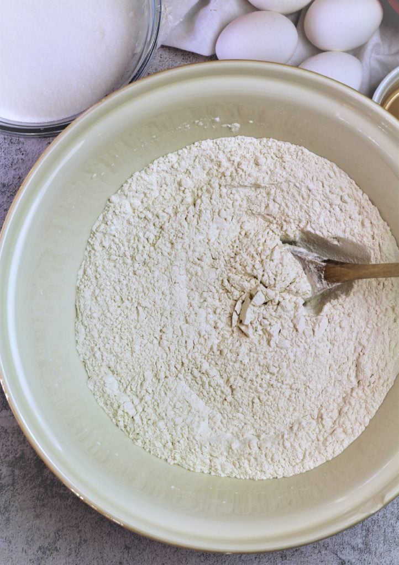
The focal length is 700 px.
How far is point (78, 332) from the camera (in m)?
0.479
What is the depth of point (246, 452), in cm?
46.6
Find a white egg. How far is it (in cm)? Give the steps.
Position in the image: (258, 38)
Edges: (216, 42), (297, 35)
Size in pixels = sqrt((297 - 216)^2 + (42 - 35)^2) = 81 px
Physical size: about 5.7 cm
Depth = focal length * physical size / size in pixels = 700 * 5.7 / 81 = 49.3 cm
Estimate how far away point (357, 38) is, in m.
0.510
